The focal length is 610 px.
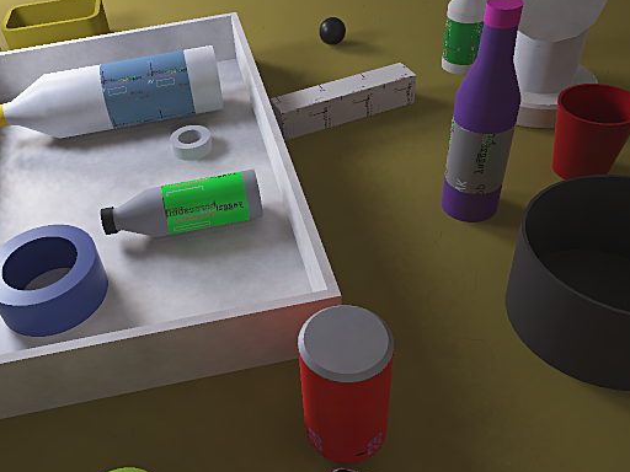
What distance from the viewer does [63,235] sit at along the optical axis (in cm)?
62.1

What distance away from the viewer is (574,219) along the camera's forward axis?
24.45 inches

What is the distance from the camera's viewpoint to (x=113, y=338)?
492mm

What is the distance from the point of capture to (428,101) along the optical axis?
87.1cm

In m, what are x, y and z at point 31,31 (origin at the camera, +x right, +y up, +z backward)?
(-0.469, 0.339, -0.977)

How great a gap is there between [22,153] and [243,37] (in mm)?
352

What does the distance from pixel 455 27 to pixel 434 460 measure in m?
0.61

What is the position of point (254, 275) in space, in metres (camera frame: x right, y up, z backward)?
(-0.064, -0.042, -0.637)

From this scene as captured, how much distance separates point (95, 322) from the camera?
0.60 m

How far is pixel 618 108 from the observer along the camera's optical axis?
0.72 meters

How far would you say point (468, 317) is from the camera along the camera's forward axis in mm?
594

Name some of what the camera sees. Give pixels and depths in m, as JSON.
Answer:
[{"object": "bin", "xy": [54, 14], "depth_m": 1.064}, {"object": "ball", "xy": [332, 31], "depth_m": 0.977}, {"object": "can", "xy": [346, 382], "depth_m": 0.408}]

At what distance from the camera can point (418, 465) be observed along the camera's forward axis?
489 millimetres

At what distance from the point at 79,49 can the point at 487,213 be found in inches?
25.37
